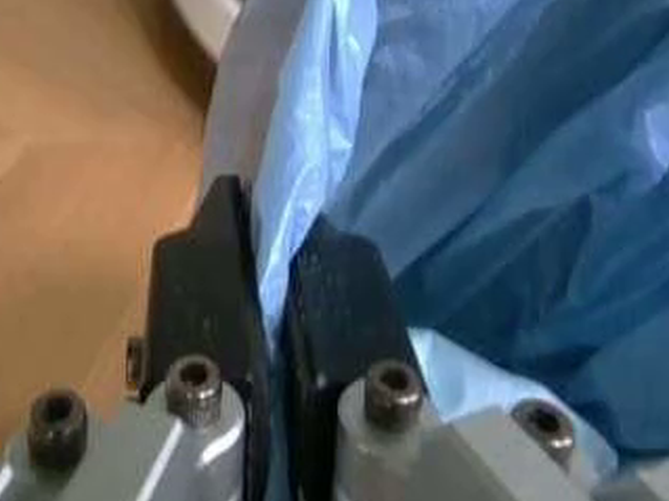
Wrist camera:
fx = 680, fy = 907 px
<question>Roughly how far is point (229, 311) from the light-blue plastic bag near (581, 133) in the actual scene in cm? A rough figure will do. Don't use digits.</question>
<answer>Fourteen centimetres.</answer>
<question>What's the camera depth reading for point (567, 269) in cm? A rough figure will do. Don't use digits.</question>
<answer>Twenty-three centimetres.</answer>
<question>How far is the light-blue plastic bag near (581, 133) from where the picture was taken in cm? A rough figure will do. Don't use digits.</question>
<answer>Twenty-one centimetres.</answer>
<question>Tell me how far into the scene point (458, 156) sits, measured from the camera. Measure in cm. A rough figure will do. Don't use digits.</question>
<answer>Twenty-one centimetres.</answer>
<question>Tell me the distance from the viewpoint to point (15, 219). Measure in cm. A rough figure will do. Don't use digits.</question>
<answer>Fifty-one centimetres.</answer>
